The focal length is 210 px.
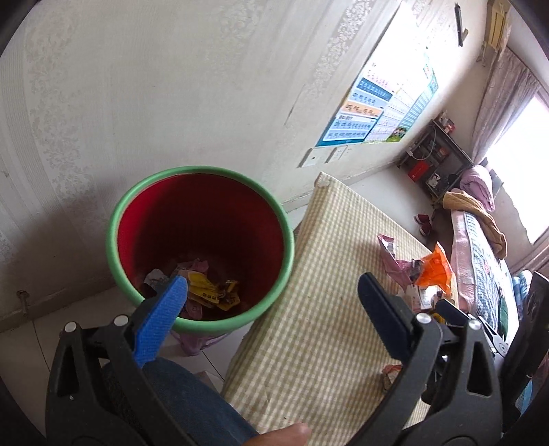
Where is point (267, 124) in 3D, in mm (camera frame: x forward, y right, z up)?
(450, -12, 207)

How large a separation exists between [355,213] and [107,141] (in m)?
0.491

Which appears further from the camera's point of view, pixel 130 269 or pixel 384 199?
pixel 384 199

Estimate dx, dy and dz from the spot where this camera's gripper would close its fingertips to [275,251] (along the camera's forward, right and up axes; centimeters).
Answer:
(17.6, 0.4, -1.9)

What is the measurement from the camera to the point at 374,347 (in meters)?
0.258

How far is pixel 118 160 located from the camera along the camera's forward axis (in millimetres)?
277

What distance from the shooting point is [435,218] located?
1592mm

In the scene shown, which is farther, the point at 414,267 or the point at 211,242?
the point at 211,242

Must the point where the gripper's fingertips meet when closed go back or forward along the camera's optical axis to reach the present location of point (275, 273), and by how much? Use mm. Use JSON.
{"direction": "forward", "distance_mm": 147}

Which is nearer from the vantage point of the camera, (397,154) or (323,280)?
(323,280)

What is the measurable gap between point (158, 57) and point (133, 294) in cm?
29.2

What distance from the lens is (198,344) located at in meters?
0.454

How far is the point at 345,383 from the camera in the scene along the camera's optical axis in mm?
212

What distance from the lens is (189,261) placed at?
0.427 m

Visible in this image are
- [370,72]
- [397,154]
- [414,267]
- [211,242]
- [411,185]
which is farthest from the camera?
[411,185]

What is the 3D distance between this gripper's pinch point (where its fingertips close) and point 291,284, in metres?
0.165

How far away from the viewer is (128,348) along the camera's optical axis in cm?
4.8

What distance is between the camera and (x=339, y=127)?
2.168ft

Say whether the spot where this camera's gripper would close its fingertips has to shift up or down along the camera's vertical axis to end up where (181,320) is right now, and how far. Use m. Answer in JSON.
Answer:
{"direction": "down", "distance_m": 0.070}

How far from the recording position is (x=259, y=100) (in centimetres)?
37.6

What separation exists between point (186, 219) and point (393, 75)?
2.671ft

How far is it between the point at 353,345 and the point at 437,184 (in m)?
2.500

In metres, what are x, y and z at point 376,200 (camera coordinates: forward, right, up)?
(1.420, 0.756, 0.106)

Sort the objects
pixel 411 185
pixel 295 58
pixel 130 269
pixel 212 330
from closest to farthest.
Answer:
pixel 212 330
pixel 130 269
pixel 295 58
pixel 411 185

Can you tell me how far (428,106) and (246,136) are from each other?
5.247 feet

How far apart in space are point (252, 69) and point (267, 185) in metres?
0.420

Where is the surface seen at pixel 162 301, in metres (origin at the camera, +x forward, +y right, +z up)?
(0.079, -0.049, -0.038)
